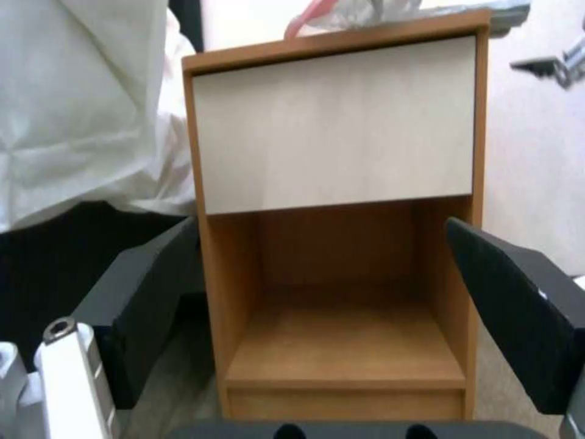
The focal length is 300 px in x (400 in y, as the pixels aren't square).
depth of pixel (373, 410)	46.1 cm
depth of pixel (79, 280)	31.7 cm
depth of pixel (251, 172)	41.3 cm
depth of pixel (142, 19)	25.5 cm
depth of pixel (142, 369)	8.3 cm
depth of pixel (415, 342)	50.9 cm
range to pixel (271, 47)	36.5 cm
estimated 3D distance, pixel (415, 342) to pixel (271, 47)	42.1 cm
